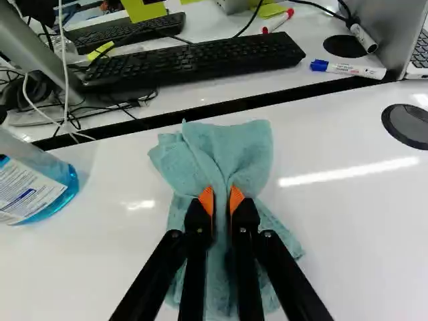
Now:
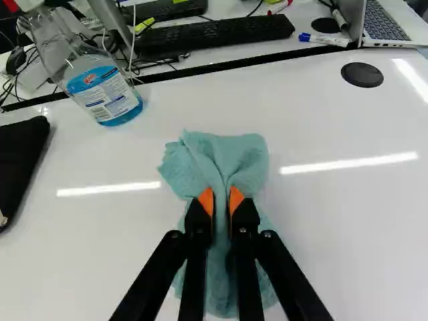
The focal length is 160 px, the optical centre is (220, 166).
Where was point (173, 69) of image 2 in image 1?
[131, 118]
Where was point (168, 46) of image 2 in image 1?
[124, 84]
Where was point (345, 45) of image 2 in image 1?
[380, 77]
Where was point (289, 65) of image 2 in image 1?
[303, 110]
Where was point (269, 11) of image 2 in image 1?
[264, 29]
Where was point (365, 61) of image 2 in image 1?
[413, 103]
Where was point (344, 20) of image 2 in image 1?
[371, 39]
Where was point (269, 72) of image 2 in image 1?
[274, 122]
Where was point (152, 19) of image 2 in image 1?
[111, 43]
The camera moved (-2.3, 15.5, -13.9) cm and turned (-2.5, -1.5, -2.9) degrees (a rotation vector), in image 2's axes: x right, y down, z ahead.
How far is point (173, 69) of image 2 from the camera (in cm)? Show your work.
In image 1: (131, 118)
Lens distortion: small
Without the rotation = (131, 118) rotated by (2.5, 1.5, 2.9) degrees = (138, 107)
Disparity in y = 107 - 69 = 38 px
Pixels from centre = 107 - 166 = -59 px
Depth = (focal length * move down - pixels from centre * move ahead) / disparity = (160 * 15.5 - (-59) * (-13.9)) / 38 = (2480 - 820.1) / 38 = 1659.9 / 38 = 43.7 cm
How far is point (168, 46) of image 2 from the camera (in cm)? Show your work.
In image 1: (124, 84)
Lens distortion: small
Without the rotation = (124, 84) rotated by (2.5, 1.5, 2.9) degrees = (132, 72)
Disparity in x = 132 - 168 = -36 px
Pixels from centre = 132 - 220 = -88 px
Depth = (focal length * move right - pixels from centre * move ahead) / disparity = (160 * (-2.3) - (-88) * (-13.9)) / (-36) = (-368 - 1223.2) / (-36) = -1591.2 / (-36) = 44.2 cm
